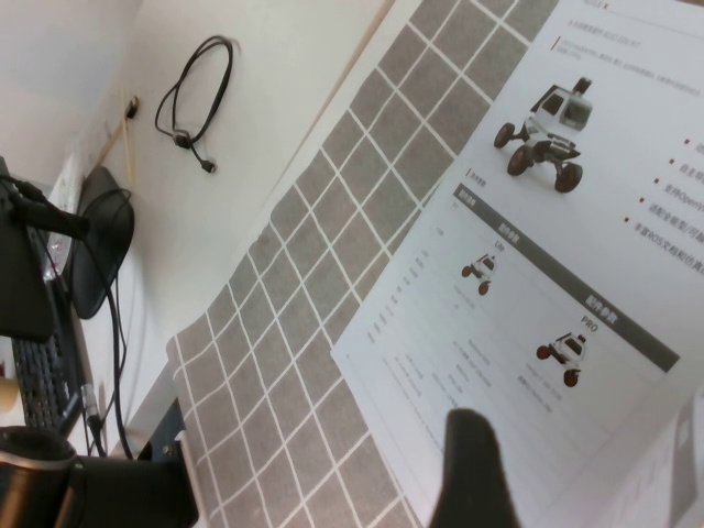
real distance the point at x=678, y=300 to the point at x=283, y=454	29.7 centimetres
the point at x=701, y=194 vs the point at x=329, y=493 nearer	the point at x=701, y=194
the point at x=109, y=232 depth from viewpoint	81.4 centimetres
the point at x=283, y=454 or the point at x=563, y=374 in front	the point at x=563, y=374
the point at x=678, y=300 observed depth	30.4 centimetres
